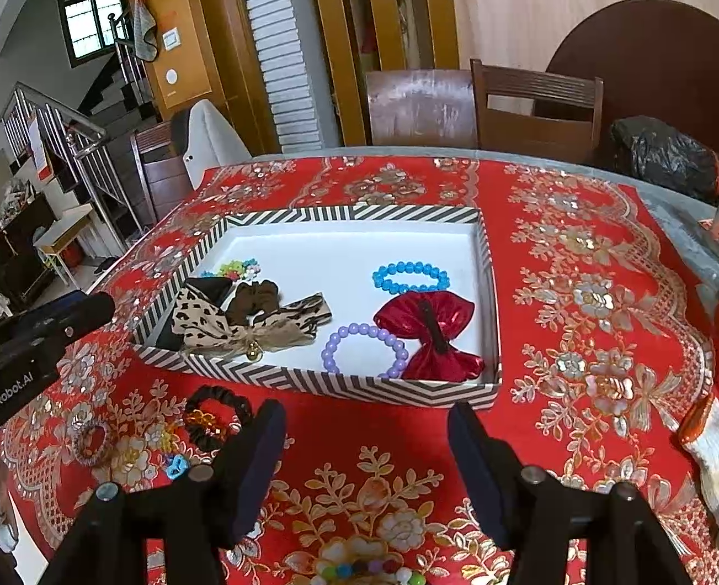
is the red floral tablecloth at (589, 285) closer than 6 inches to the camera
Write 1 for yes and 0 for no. 0
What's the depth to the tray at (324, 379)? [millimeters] Close to 224 millimeters.
